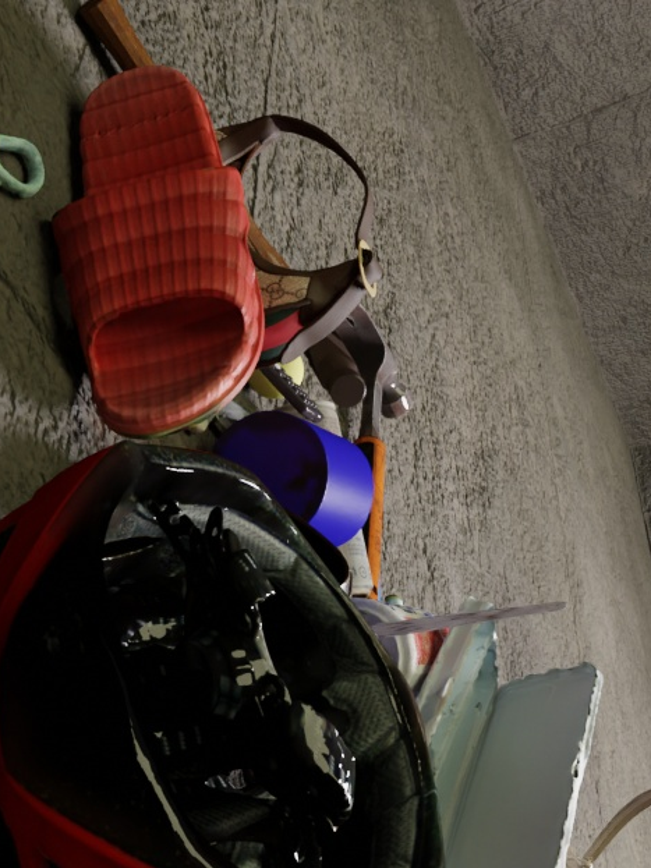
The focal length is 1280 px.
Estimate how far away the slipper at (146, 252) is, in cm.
67.5
